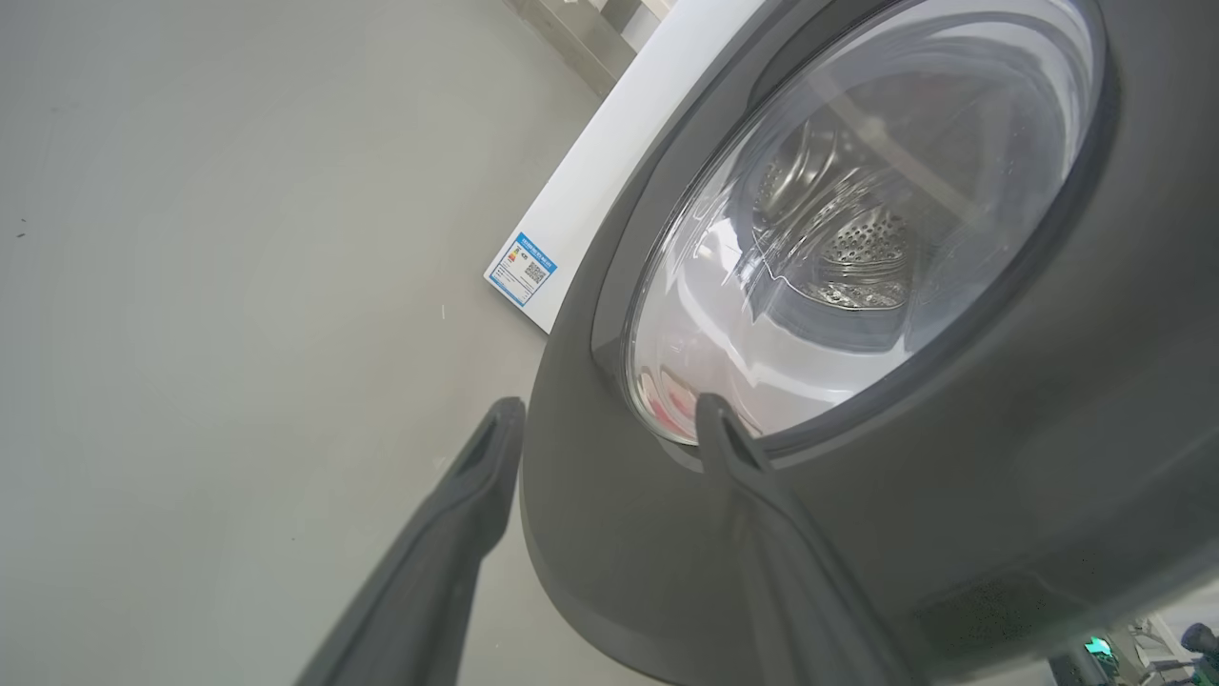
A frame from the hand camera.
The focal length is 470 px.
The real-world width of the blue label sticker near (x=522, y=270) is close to 2.7 inches.
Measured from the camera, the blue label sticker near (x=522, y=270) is 26.7 inches away.
